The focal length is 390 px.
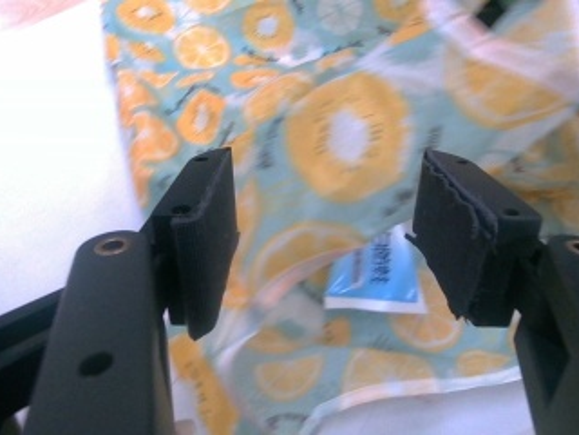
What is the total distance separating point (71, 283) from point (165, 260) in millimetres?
20

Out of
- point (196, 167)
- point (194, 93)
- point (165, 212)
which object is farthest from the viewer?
point (194, 93)

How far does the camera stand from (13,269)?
0.741ft

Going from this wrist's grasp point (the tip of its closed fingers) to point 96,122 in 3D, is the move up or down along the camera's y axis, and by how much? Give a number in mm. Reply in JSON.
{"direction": "up", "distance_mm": 65}

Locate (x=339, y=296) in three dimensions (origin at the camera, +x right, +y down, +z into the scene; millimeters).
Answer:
(28, 45, 222)

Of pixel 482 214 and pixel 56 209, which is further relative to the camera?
pixel 56 209

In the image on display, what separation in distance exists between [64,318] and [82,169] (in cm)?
23.5

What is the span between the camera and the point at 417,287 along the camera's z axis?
23.5cm

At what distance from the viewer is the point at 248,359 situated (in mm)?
206

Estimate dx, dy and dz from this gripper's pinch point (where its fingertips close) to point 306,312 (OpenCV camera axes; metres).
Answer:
(0.002, 0.059, 0.118)

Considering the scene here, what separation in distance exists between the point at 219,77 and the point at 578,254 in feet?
0.954

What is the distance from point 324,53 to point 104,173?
8.20 inches

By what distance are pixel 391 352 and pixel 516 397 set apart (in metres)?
0.074

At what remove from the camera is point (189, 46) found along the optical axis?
334mm

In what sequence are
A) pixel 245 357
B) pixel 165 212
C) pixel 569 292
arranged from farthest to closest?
1. pixel 245 357
2. pixel 165 212
3. pixel 569 292

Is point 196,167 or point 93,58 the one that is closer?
point 196,167

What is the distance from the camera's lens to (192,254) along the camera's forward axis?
0.084m

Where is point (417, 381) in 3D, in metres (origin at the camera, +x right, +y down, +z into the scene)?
(0.067, 0.086, 0.204)

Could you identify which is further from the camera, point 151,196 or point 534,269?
point 151,196

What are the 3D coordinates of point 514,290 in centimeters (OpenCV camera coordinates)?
(4.8, 1.6, 8.2)

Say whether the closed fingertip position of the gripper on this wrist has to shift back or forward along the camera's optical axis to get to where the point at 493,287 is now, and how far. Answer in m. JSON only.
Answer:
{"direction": "back", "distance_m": 0.024}

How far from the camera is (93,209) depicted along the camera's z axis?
25.2 cm

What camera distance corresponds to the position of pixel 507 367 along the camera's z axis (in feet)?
0.718

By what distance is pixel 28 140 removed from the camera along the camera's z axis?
0.275m

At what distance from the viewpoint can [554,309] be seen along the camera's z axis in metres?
0.068

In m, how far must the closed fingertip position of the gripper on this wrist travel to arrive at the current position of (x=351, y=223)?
0.063

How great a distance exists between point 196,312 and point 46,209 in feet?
0.682
